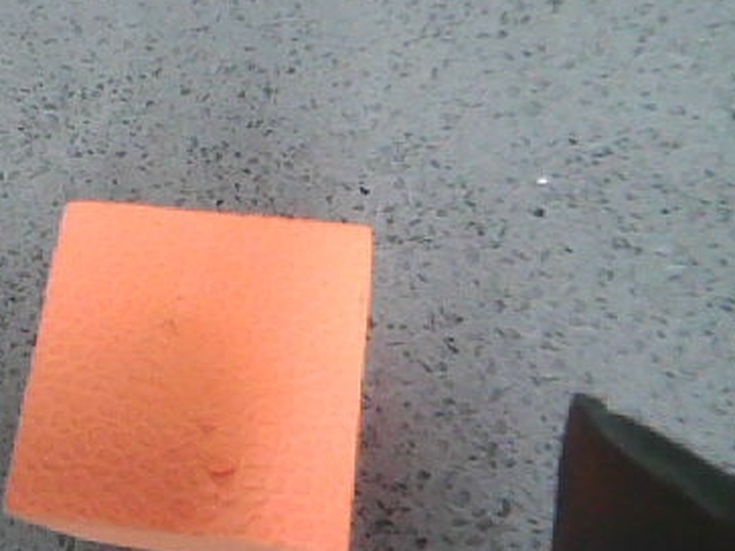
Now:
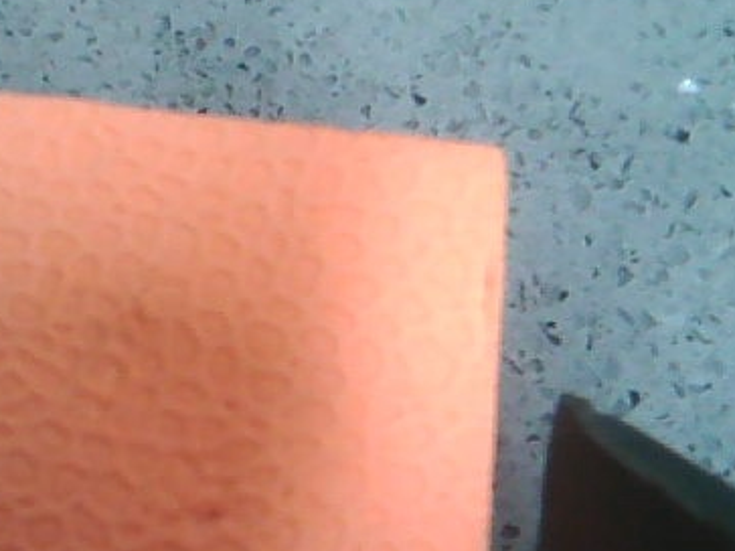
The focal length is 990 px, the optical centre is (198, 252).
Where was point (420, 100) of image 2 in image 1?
[365, 191]
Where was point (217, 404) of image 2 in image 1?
[214, 370]
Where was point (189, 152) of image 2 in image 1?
[198, 236]
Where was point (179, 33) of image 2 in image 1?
[203, 149]
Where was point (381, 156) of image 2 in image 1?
[303, 236]
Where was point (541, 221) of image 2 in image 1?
[445, 271]
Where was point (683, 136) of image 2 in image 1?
[540, 212]
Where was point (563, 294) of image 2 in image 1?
[459, 319]
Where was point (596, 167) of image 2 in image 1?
[482, 234]
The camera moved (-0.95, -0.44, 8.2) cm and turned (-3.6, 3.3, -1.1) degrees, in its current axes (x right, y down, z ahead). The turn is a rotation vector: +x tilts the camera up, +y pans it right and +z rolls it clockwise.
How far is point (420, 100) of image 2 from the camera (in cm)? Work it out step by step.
Same point in image 1: (365, 191)
Lens distortion: small
Corrected for the turn = (365, 191) rotated by (3.6, -3.3, 1.1) degrees = (309, 132)
Shift in x = 309 - 420 = -111 px
Pixels from centre = 309 - 198 = 111 px
Depth = (focal length * move right - pixels from centre * move ahead) / shift = (990 * (-0.95) - 111 * 8.2) / (-111) = (-940.5 - 910.2) / (-111) = -1850.7 / (-111) = 16.7 cm
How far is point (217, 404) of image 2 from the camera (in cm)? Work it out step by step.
Same point in image 1: (214, 370)
Lens distortion: small
Corrected for the turn = (214, 370) rotated by (3.6, -3.3, 1.1) degrees = (155, 307)
Shift in y = 307 - 404 = -97 px
Pixels from centre = 307 - 252 = 55 px
Depth = (focal length * move down - pixels from centre * move ahead) / shift = (990 * (-0.44) - 55 * 8.2) / (-97) = (-435.6 - 451) / (-97) = -886.6 / (-97) = 9.1 cm
